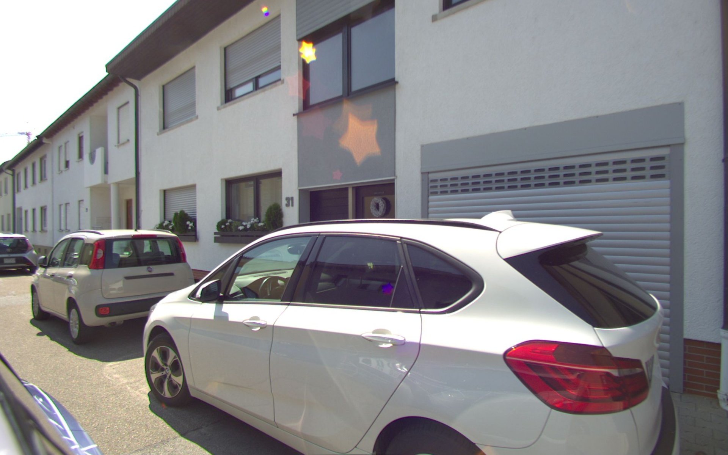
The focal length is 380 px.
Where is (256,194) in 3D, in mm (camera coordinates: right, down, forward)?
(-2246, -676, 8301)

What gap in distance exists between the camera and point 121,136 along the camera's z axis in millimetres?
12876

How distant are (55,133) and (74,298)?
57.6 ft

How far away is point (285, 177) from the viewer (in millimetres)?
7674

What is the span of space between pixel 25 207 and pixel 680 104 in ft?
109

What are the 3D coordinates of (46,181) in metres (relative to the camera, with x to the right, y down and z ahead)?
(-17.19, -2.37, 20.85)

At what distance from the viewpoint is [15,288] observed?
10.5 m

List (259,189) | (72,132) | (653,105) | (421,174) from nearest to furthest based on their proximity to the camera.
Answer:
(653,105) → (421,174) → (259,189) → (72,132)

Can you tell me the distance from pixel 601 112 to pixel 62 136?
2249 cm

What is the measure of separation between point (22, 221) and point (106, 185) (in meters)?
17.4

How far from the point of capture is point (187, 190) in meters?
9.67

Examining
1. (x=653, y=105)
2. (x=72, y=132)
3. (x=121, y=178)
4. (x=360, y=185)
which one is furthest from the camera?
(x=72, y=132)

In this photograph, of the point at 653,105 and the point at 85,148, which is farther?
the point at 85,148

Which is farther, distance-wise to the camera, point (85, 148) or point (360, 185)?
point (85, 148)

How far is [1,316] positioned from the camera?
687 cm

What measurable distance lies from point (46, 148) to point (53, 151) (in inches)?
57.3

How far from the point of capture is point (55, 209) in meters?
19.4

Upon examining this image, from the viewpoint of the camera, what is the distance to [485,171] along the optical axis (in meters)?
4.42

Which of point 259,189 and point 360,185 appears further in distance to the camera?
point 259,189

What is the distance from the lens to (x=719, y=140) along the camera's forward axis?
3105 mm

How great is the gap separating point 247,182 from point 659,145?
7047 millimetres

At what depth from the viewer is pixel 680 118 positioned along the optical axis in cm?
325

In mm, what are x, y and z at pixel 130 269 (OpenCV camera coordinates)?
(-3174, 578, 5261)
